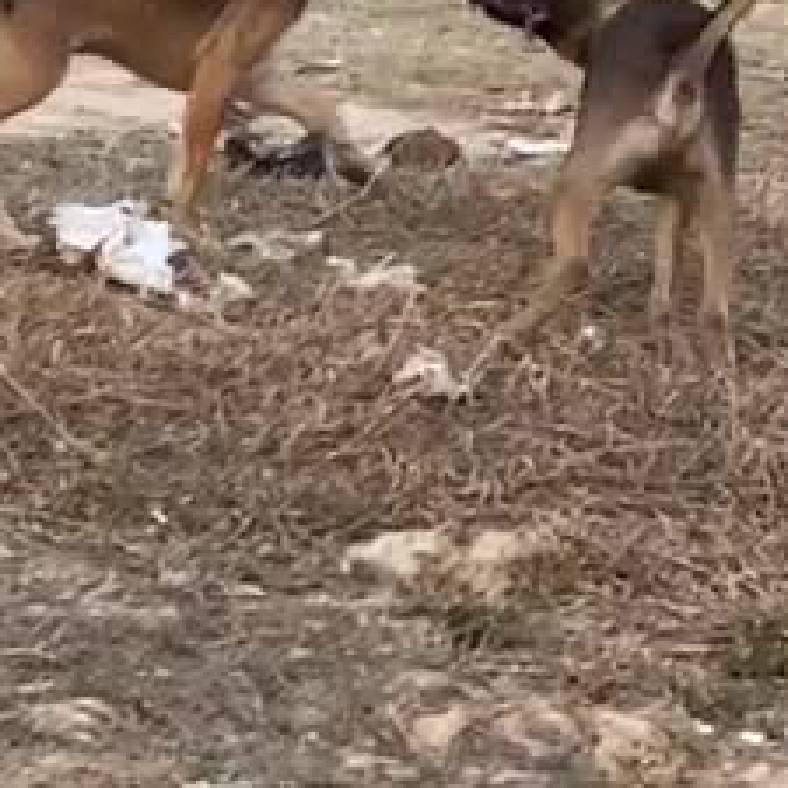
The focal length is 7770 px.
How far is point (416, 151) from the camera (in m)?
15.239
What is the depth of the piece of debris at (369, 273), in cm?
1308.6
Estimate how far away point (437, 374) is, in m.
11.674
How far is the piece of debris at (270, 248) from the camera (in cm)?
1374.7
